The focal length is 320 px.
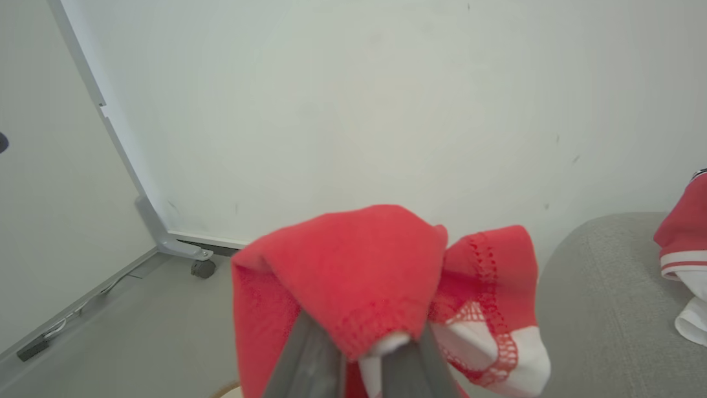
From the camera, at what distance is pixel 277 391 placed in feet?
0.19

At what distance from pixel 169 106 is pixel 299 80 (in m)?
0.39

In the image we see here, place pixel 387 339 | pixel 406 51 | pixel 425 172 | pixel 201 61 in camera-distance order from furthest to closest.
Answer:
pixel 201 61, pixel 425 172, pixel 406 51, pixel 387 339

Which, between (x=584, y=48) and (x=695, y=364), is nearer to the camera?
(x=695, y=364)

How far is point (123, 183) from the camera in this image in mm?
889

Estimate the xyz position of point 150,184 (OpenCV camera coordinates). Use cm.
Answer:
(-59.6, -4.1, 95.6)

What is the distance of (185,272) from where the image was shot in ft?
3.20

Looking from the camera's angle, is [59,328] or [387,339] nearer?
[387,339]

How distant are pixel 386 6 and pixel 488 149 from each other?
289mm

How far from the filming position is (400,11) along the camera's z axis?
0.51 m

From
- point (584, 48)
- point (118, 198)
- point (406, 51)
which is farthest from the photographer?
point (118, 198)

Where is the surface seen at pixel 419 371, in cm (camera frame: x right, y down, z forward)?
(1.3, 3.3, 5.7)

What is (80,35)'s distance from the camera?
0.79 m

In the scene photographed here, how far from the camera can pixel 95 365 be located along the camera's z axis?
0.71 meters

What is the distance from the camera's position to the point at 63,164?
0.77 metres

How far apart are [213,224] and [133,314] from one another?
31.7 centimetres

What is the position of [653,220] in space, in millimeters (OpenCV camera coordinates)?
(366, 24, 342)

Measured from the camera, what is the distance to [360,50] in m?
0.56

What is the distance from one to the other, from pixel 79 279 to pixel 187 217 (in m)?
0.31

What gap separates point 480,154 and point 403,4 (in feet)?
0.91

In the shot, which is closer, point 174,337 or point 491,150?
point 491,150

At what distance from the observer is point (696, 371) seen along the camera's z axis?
0.19 meters

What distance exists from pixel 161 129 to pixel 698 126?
109.8cm
